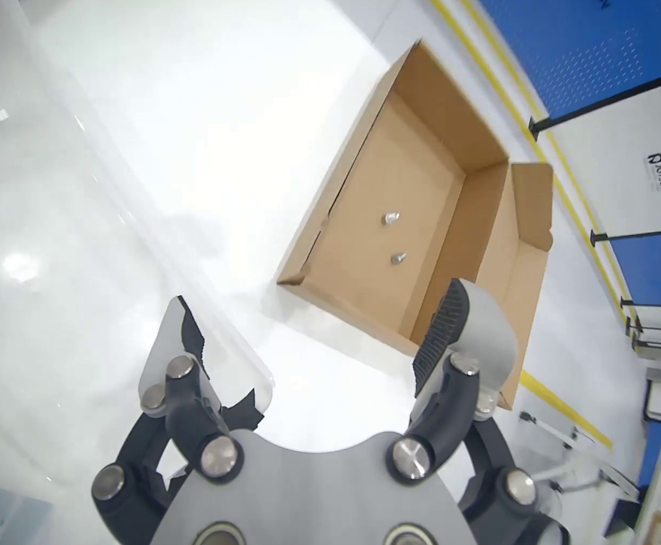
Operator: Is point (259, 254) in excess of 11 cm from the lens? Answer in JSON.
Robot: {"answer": true}
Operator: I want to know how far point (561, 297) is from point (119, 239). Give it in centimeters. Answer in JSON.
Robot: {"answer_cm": 288.8}
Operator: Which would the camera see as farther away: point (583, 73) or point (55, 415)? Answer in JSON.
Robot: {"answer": "point (583, 73)"}
